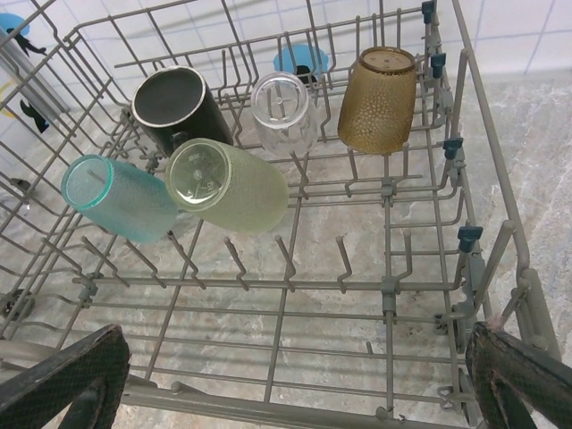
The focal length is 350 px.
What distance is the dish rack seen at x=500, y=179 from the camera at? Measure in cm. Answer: Looks like 17.5 cm.
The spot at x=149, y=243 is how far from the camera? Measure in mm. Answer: 434 mm or so.
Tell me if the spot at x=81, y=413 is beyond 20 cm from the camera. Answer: nope
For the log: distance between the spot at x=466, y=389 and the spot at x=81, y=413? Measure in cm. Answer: That's roughly 24.8 cm.
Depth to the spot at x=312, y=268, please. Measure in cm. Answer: 35.3 cm.
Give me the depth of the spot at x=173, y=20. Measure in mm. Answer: 545 mm from the camera.
